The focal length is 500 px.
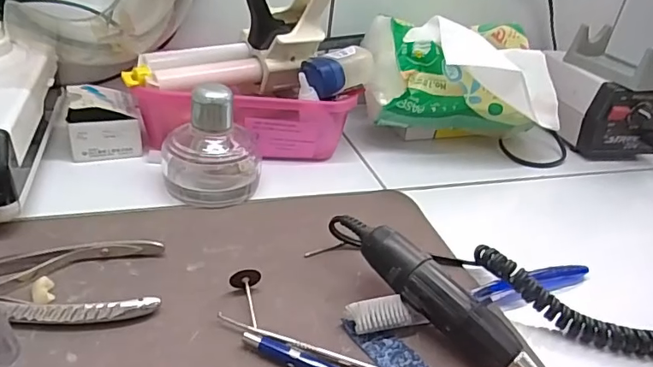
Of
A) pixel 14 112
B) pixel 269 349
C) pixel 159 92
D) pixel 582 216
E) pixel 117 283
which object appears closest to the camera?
pixel 269 349

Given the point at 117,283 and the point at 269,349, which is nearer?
the point at 269,349

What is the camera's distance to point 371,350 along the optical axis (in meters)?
0.28

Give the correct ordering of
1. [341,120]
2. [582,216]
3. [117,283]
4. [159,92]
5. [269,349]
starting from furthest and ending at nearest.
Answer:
[582,216], [341,120], [159,92], [117,283], [269,349]

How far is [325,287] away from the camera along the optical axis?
0.32m

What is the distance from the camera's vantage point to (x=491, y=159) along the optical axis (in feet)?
1.71

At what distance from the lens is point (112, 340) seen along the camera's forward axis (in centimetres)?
26.6

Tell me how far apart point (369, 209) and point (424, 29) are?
0.19 meters

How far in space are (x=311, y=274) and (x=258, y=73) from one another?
206mm

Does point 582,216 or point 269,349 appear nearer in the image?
point 269,349

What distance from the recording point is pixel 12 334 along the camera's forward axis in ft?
0.84

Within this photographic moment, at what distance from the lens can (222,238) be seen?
0.35 m

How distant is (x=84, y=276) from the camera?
0.989 ft

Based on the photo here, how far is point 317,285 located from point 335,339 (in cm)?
4.6

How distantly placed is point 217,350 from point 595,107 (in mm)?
447

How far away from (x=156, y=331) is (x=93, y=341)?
1.22 inches

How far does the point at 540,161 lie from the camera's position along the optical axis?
0.52m

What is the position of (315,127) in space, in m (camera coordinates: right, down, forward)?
(-0.010, -0.049, 0.437)

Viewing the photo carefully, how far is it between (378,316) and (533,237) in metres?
0.46

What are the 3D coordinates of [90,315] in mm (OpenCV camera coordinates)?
(-126, 70, 267)

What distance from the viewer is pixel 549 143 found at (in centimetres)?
53.4

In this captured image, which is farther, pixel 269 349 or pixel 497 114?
pixel 497 114

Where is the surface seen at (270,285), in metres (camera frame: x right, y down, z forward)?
(-0.035, 0.064, 0.312)
